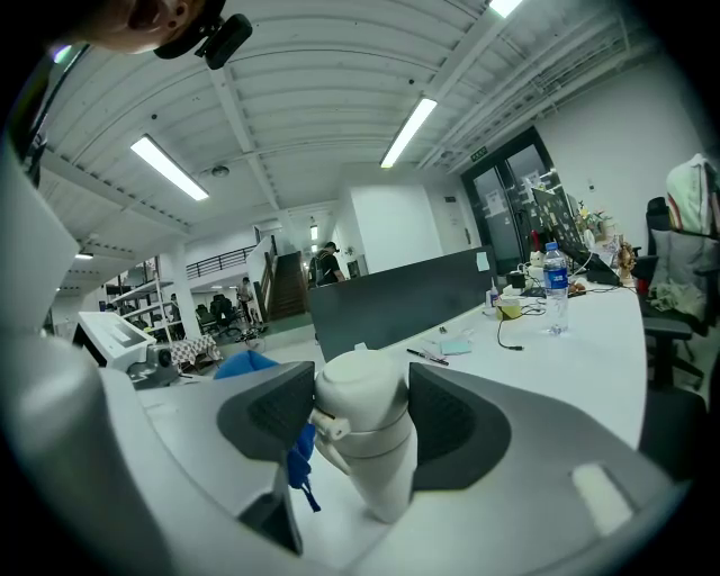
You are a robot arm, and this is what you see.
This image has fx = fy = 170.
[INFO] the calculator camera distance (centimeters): no calculator visible
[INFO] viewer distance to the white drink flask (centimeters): 6
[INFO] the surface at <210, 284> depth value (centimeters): 698
